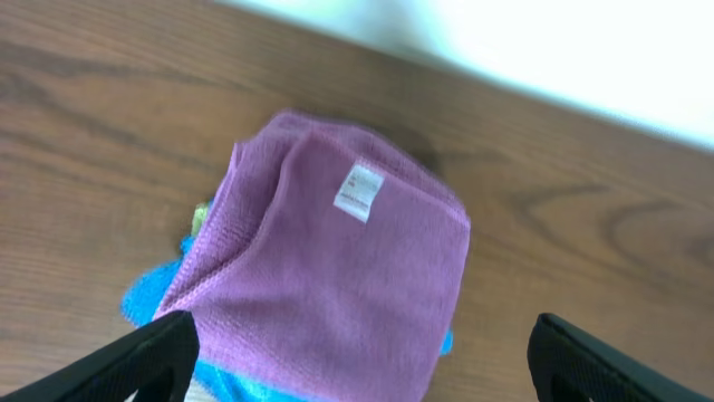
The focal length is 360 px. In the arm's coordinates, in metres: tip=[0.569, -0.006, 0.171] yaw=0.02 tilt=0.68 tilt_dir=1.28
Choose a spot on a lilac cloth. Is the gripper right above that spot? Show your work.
Lilac cloth: at (318, 292)
Going straight down, the gripper lands at: (312, 300)
Error right in the picture ≈ 0.002 m
Error up in the picture ≈ 0.005 m
Picture right, in the arm's axes = (cos(yaw), sin(yaw)) = (cos(0.02), sin(0.02)) = (1.000, 0.020)
Picture up, in the arm's axes = (-sin(yaw), cos(yaw)) = (-0.020, 1.000)
Move = error right · picture right + error up · picture up = 0.002 · (1.000, 0.020) + 0.005 · (-0.020, 1.000) = (0.002, 0.005) m
New position = tip + move = (0.569, -0.006) + (0.002, 0.005) = (0.571, -0.001) m
Length of the move = √(0.002² + 0.005²) = 0.005 m
Lined up (within 0.02 m)? 0.005 < 0.02, so yes
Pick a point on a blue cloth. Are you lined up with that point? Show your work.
Blue cloth: at (142, 300)
Going straight down, the gripper lands at: (312, 300)
Error right in the picture ≈ -0.083 m
Error up in the picture ≈ 0.000 m
Picture right, in the arm's axes = (cos(yaw), sin(yaw)) = (cos(0.02), sin(0.02)) = (1.000, 0.020)
Picture up, in the arm's axes = (-sin(yaw), cos(yaw)) = (-0.020, 1.000)
Move = error right · picture right + error up · picture up = -0.083 · (1.000, 0.020) + 0.000 · (-0.020, 1.000) = (-0.083, -0.002) m
New position = tip + move = (0.569, -0.006) + (-0.083, -0.002) = (0.486, -0.008) m
Length of the move = √((-0.083)² + (-0.002)²) = 0.083 m
Lined up (within 0.02 m)? 0.083 ≥ 0.02, so no
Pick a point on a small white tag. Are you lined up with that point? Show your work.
Small white tag: at (360, 188)
Going straight down, the gripper lands at: (312, 300)
Error right in the picture ≈ 0.024 m
Error up in the picture ≈ 0.061 m
Picture right, in the arm's axes = (cos(yaw), sin(yaw)) = (cos(0.02), sin(0.02)) = (1.000, 0.020)
Picture up, in the arm's axes = (-sin(yaw), cos(yaw)) = (-0.020, 1.000)
Move = error right · picture right + error up · picture up = 0.024 · (1.000, 0.020) + 0.061 · (-0.020, 1.000) = (0.023, 0.061) m
New position = tip + move = (0.569, -0.006) + (0.023, 0.061) = (0.592, 0.055) m
Length of the move = √(0.023² + 0.061²) = 0.065 m
Lined up (within 0.02 m)? 0.065 ≥ 0.02, so no
